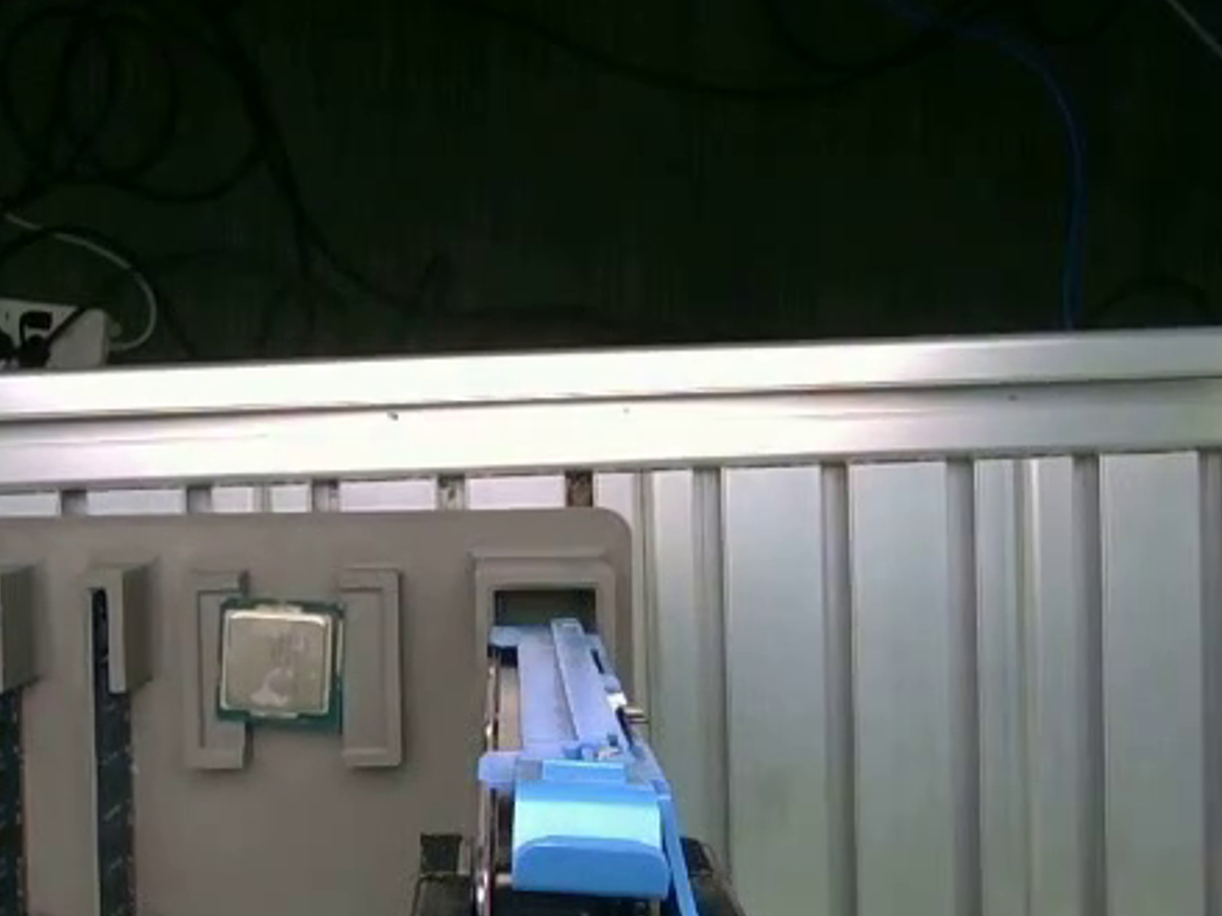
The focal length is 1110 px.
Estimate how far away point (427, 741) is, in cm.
33.9
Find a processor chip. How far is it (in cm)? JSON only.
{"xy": [276, 647], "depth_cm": 32.7}
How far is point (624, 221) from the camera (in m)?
1.165
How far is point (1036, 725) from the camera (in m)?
0.347
